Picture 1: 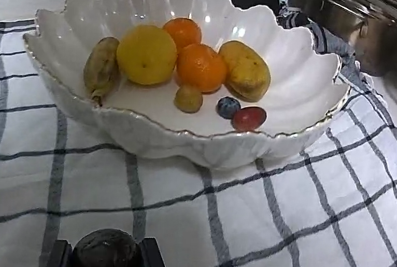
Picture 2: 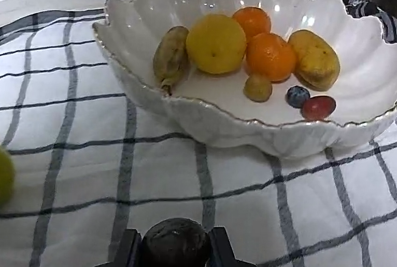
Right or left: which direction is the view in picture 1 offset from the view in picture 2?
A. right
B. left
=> A.
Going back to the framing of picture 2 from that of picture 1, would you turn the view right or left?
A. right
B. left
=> B.
